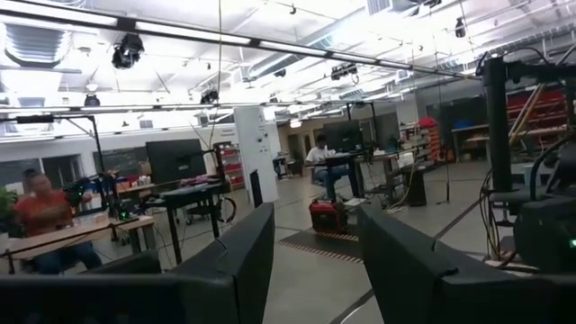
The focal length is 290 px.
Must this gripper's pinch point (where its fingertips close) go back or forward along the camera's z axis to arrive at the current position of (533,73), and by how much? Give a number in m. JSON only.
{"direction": "forward", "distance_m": 0.711}

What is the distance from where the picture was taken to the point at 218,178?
334.0 cm

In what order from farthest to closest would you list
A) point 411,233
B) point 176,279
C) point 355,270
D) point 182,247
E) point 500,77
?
point 182,247 > point 355,270 > point 500,77 > point 411,233 > point 176,279

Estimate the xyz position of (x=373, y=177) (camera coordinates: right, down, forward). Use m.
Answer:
(1.311, 0.206, 4.591)

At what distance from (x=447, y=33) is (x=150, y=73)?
5019 mm

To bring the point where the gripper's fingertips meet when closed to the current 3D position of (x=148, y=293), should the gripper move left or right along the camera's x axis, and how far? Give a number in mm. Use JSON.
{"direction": "left", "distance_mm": 27}

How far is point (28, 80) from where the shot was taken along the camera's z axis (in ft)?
13.224

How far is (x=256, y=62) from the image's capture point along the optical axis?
506.5 centimetres

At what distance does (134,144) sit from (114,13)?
98.15 inches

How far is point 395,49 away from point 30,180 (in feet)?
18.006

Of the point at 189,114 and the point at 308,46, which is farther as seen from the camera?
the point at 189,114

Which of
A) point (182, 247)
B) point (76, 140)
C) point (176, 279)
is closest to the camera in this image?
point (176, 279)

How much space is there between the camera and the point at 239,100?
547.0cm

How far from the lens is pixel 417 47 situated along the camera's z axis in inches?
197.78

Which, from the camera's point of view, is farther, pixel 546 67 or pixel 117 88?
pixel 117 88

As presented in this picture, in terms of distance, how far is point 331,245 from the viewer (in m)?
3.198

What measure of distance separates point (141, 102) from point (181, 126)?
0.774 m

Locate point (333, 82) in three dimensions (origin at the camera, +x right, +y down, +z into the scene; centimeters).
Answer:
(79.1, -152.1, 538.7)

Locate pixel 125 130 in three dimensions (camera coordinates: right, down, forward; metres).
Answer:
(-2.801, -0.572, 4.916)

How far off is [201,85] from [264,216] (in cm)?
584.9

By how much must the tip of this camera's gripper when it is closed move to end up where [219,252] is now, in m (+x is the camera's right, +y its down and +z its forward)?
(-0.027, 0.001, -0.042)

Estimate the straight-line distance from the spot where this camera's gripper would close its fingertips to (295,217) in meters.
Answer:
4.462

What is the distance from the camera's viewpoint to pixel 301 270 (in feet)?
8.985

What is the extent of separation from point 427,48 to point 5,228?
586.7cm

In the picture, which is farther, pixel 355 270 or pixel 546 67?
pixel 355 270

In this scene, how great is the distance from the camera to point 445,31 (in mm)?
4879

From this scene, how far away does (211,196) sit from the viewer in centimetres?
313.4
